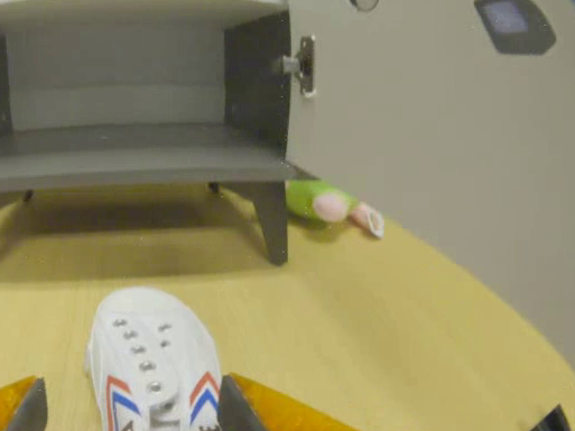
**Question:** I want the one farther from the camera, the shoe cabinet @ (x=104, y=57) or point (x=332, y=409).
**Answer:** The shoe cabinet @ (x=104, y=57) is farther.

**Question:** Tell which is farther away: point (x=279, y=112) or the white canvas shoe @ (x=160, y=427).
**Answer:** Point (x=279, y=112) lies farther out.

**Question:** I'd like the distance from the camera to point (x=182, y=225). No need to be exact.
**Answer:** The depth is 451 mm.

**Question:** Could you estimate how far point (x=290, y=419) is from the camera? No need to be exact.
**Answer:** Point (x=290, y=419) sits about 108 mm away.

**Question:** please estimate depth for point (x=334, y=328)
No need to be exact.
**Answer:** Somewhere near 315 mm.

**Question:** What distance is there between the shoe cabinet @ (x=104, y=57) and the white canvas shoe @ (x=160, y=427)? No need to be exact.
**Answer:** Looks like 507 mm.

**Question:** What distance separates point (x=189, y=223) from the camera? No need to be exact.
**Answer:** It's roughly 461 mm from the lens.

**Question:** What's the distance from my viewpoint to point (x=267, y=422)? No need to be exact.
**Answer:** Roughly 106 mm.

